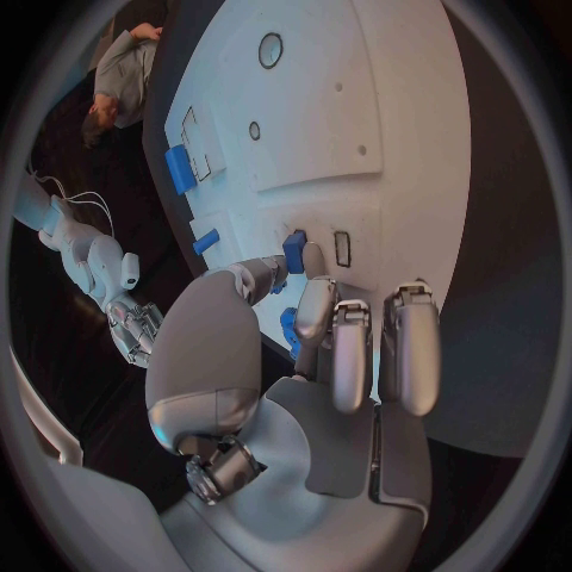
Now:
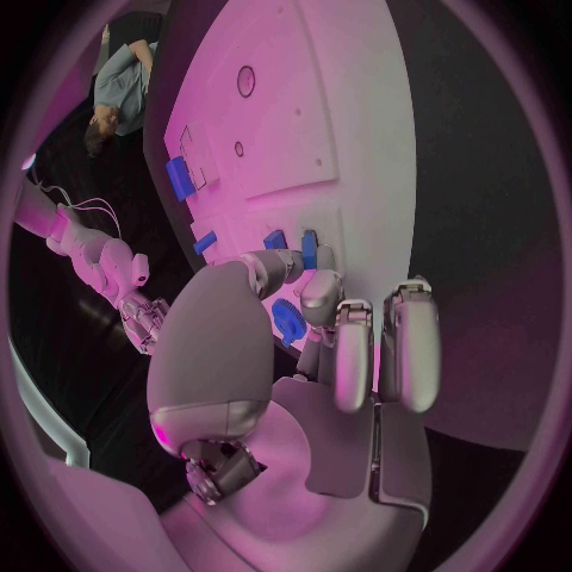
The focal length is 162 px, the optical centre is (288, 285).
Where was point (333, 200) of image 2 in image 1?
[372, 198]
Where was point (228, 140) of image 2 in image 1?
[241, 120]
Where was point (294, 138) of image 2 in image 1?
[331, 118]
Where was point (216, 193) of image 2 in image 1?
[220, 186]
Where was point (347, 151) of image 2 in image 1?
[395, 142]
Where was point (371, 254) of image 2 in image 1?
[411, 264]
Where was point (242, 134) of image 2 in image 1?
[260, 113]
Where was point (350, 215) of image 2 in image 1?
[392, 217]
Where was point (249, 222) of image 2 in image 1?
[261, 219]
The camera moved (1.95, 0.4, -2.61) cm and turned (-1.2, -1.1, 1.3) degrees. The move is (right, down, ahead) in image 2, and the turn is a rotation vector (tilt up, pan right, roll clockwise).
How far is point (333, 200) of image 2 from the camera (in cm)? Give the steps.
In image 1: (372, 198)
Lens distortion: too large to triangulate
Depth by eye ≈ 11.0 cm
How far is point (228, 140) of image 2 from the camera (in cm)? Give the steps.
In image 1: (241, 120)
Lens distortion: too large to triangulate
Depth by eye ≈ 12.9 cm
